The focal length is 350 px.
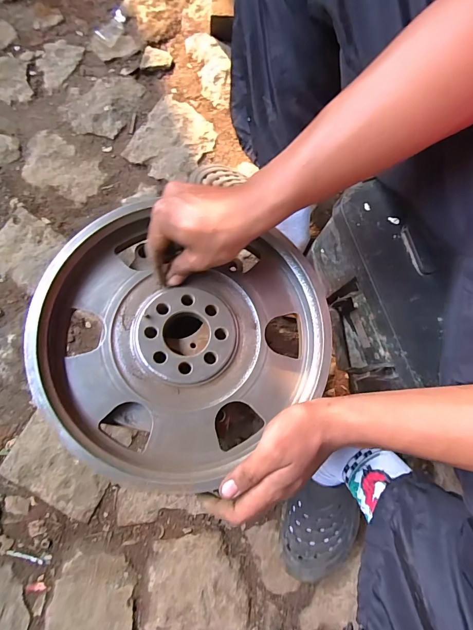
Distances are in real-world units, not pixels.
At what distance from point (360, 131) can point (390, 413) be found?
0.747 feet

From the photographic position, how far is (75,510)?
1.908ft

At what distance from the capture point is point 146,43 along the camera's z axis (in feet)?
2.627

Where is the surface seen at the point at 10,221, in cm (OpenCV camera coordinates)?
(-45.2, -18.6, 69.8)

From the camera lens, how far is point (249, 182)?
1.058 ft

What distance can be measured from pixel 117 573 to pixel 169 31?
3.660ft

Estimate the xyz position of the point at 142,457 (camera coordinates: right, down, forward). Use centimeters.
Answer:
(-9.3, 14.0, 34.5)

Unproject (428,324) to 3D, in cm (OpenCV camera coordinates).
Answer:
(23.7, 1.2, 43.2)

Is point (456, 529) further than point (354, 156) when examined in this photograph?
Yes

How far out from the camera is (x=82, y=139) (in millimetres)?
741

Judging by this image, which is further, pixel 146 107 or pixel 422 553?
pixel 146 107

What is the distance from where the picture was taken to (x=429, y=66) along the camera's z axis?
24.4cm

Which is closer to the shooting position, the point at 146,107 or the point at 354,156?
the point at 354,156

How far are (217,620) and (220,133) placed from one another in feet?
2.981

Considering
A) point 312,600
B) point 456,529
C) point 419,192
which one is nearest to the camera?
point 456,529

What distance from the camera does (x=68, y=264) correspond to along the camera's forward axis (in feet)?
1.210

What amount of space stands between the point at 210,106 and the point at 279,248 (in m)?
0.539

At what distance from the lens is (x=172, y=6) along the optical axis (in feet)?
2.702

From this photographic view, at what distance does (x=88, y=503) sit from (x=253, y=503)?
0.409 m

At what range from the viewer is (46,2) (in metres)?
0.815

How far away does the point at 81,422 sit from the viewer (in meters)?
0.345

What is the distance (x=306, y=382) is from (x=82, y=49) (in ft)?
2.942

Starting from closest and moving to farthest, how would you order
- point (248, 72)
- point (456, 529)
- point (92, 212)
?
point (456, 529), point (248, 72), point (92, 212)
